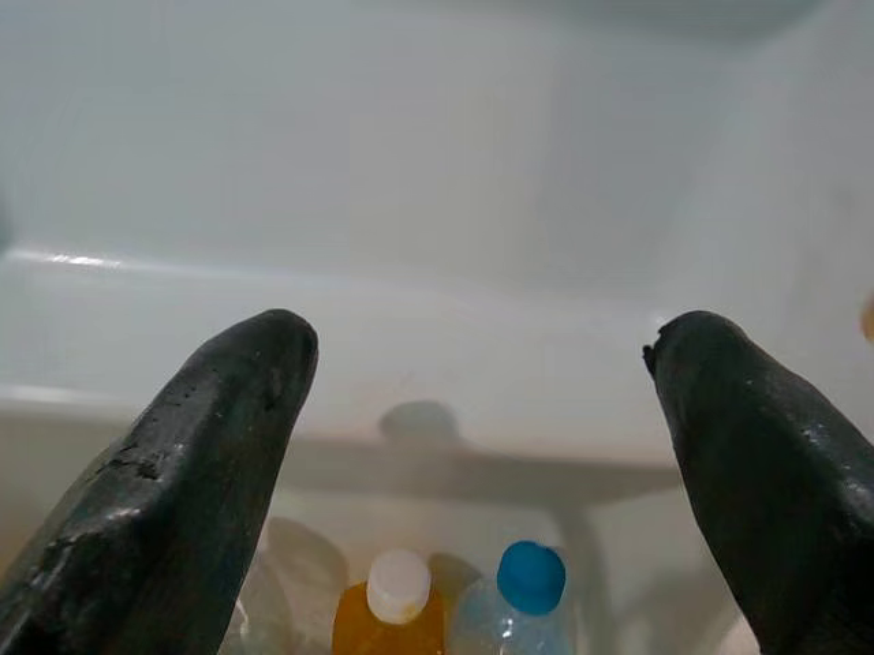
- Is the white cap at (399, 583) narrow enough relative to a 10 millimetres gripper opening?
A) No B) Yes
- A)
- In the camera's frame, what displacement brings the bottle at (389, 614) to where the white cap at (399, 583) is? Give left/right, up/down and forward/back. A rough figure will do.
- 5 millimetres to the right, then 15 millimetres up, then 1 millimetre back
